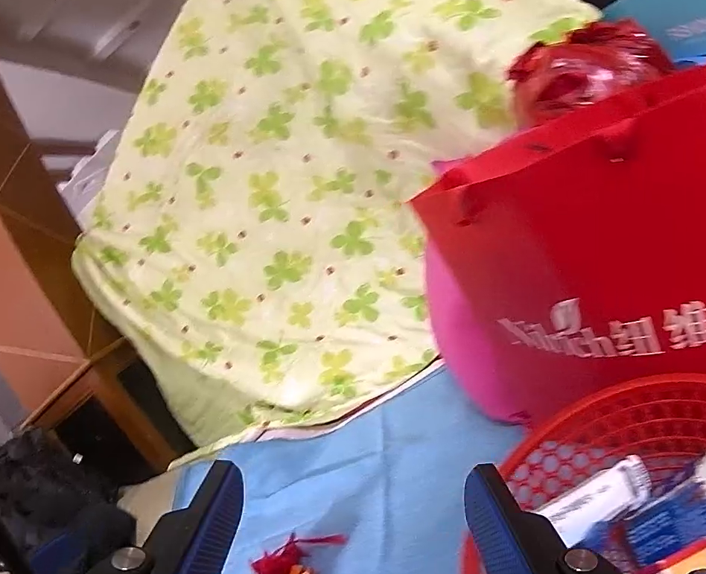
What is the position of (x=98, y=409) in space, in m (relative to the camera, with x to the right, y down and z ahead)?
(-0.729, 0.331, 1.128)

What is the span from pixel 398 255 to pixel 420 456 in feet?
1.894

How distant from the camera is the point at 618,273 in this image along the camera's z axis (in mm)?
276

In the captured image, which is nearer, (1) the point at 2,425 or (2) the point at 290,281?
(2) the point at 290,281

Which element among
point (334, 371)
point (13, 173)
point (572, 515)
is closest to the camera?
point (572, 515)

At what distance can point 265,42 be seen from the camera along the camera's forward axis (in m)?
1.105

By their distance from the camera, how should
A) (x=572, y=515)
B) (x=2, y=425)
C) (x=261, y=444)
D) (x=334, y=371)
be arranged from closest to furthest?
(x=572, y=515) < (x=261, y=444) < (x=334, y=371) < (x=2, y=425)

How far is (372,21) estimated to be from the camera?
76.9cm

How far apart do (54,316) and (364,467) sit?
96.1 centimetres

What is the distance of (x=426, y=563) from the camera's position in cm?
42.2

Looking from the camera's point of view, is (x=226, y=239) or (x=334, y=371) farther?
(x=226, y=239)

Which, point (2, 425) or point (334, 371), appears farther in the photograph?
point (2, 425)

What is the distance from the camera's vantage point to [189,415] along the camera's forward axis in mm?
1286

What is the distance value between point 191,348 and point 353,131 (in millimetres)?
680

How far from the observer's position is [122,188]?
1229mm

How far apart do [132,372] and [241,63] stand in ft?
3.088

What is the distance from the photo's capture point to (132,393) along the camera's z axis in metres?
1.191

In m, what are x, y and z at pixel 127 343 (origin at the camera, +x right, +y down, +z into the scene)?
(-0.698, 0.159, 1.291)

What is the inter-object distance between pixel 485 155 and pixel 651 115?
23.7 centimetres

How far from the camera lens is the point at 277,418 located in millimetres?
1058

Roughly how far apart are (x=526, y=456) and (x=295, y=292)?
3.026 feet

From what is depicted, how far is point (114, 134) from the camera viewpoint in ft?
12.080

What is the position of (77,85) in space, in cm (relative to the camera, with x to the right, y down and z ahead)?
(-196.4, -153.1, 265.2)
